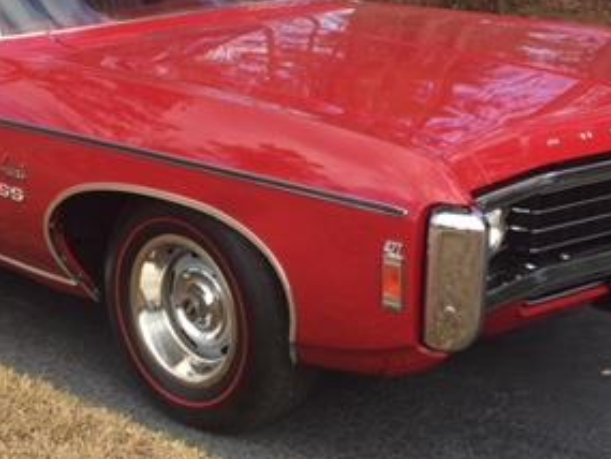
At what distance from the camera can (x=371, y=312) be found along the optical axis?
2965 mm

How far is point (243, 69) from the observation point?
353cm

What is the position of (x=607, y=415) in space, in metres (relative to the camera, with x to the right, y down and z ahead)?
(0.89, 0.54, 3.77)

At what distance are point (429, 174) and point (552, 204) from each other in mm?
459

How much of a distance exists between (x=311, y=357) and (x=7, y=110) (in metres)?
1.25

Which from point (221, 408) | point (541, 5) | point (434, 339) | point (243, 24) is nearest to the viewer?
point (434, 339)

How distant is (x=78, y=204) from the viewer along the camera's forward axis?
3.66 m

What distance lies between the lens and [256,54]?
3730mm

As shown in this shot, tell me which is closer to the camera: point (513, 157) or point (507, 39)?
point (513, 157)

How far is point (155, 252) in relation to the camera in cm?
351

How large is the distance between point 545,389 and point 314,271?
4.02 feet

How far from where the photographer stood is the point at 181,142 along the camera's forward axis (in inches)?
127

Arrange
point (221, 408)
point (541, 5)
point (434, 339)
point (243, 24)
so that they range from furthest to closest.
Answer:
point (541, 5)
point (243, 24)
point (221, 408)
point (434, 339)

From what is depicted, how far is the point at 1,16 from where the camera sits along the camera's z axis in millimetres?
3930

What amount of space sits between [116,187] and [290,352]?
67 cm

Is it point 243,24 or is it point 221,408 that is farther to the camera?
point 243,24

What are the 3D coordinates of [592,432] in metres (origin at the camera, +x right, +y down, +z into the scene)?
(0.82, 0.58, 3.65)

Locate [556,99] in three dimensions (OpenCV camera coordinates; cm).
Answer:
(67, -35, 332)

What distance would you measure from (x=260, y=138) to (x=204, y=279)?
1.73 feet

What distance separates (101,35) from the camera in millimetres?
3982

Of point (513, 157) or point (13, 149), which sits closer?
point (513, 157)

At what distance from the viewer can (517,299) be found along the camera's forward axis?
306cm

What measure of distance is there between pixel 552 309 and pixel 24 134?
5.24 feet
